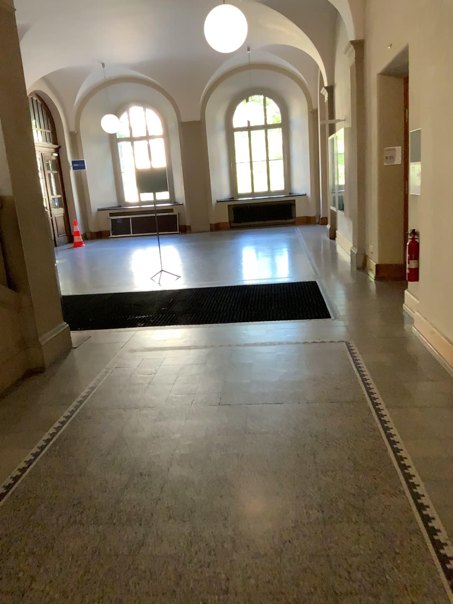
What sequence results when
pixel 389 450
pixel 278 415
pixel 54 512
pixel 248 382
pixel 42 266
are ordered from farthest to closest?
pixel 42 266 → pixel 248 382 → pixel 278 415 → pixel 389 450 → pixel 54 512

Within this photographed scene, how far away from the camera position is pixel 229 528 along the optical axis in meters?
2.24

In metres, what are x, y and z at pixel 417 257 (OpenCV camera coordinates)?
(1.71, -0.34, 4.46)

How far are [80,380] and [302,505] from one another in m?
2.35

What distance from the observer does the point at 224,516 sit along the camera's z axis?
232cm

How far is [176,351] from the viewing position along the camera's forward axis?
4.60 m

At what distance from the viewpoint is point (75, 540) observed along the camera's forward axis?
2.24m

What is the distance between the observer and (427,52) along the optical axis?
3.82 meters

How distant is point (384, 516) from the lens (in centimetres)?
224

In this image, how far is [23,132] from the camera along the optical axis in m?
4.23

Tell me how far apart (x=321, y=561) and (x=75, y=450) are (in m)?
1.62

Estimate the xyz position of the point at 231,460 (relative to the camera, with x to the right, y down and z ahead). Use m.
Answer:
(0.03, 0.91, 2.79)

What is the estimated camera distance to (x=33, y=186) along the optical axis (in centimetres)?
431

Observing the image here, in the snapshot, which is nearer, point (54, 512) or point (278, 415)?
point (54, 512)

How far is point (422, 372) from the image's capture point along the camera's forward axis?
3.78 m

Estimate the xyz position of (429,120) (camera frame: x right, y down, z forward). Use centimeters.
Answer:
(159, -137, 392)

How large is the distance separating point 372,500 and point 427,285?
7.80ft

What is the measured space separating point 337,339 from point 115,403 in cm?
212

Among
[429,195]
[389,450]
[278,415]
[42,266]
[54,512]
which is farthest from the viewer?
[42,266]

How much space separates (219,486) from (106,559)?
0.66 meters

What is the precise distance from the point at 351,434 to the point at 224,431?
0.77 meters

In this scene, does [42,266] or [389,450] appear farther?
[42,266]
